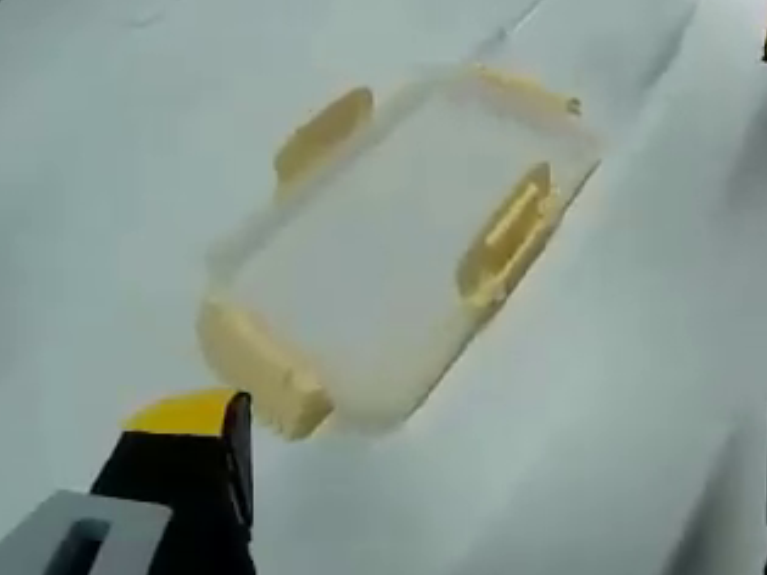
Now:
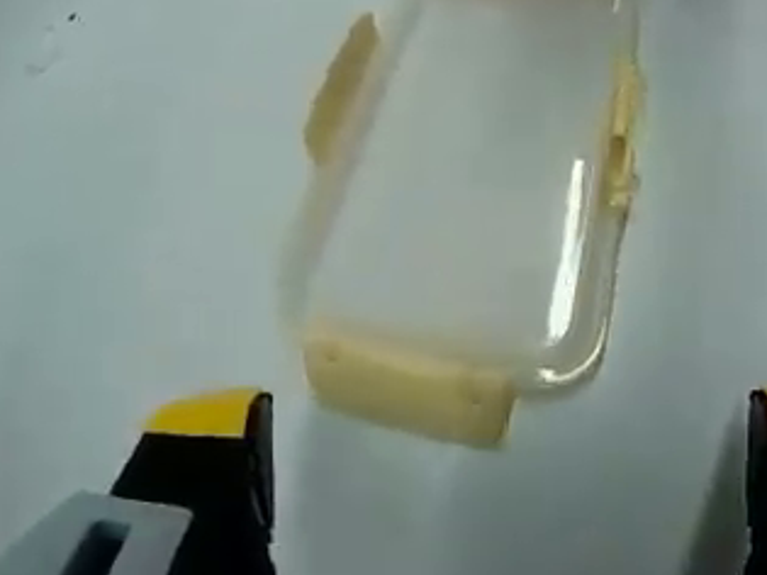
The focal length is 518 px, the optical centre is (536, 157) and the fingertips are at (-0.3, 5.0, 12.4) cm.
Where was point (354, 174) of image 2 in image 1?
[304, 206]
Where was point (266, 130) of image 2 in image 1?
[262, 148]
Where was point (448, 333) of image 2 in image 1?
[314, 347]
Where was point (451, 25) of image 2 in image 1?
[443, 122]
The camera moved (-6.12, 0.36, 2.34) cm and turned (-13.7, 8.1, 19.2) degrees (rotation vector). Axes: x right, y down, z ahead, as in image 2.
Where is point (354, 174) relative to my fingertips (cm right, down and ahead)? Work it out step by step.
In image 1: (304, 206)
Lens distortion: significant, but it mostly cancels in the depth
Corrected for the turn = (304, 206) rotated by (13.7, -8.1, -19.2) degrees = (225, 174)
Disparity in x = 225 - 354 = -129 px
Pixels from centre = 225 - 536 = -311 px
Depth = (focal length * move right - pixels from centre * move ahead) / disparity = (518 * (-6.12) - (-311) * 2.34) / (-129) = (-3170.16 - (-727.74)) / (-129) = -2442.42 / (-129) = 18.9 cm
Right of the camera: about -6.9 cm
Down from the camera: about 0.6 cm
From the fingertips = (right, down, depth) - fingertips = (-6.9, 0.6, 18.9) - (-0.3, 5.0, 12.4) = (-6.6, -4.4, 6.5) cm
Is that point where the fingertips would close? no
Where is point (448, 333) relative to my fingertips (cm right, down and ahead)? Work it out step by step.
In image 1: (314, 347)
Lens distortion: too large to triangulate
Depth by eye: about 15.4 cm
Right of the camera: about -2.7 cm
Down from the camera: about 5.5 cm
From the fingertips = (right, down, depth) - fingertips = (-2.7, 5.5, 15.4) - (-0.3, 5.0, 12.4) = (-2.4, 0.5, 3.0) cm
Is that point where the fingertips would close? no
